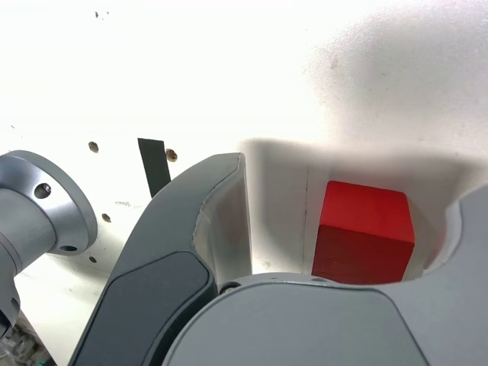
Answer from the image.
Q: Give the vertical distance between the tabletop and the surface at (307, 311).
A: About 11 cm
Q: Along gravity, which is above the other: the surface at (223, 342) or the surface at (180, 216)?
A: The surface at (223, 342)
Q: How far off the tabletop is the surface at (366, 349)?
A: About 12 cm
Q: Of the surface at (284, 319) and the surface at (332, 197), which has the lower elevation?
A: The surface at (332, 197)
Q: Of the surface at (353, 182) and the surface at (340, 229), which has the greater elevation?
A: The surface at (340, 229)
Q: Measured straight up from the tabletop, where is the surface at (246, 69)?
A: About 0 cm
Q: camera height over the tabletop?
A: About 15 cm
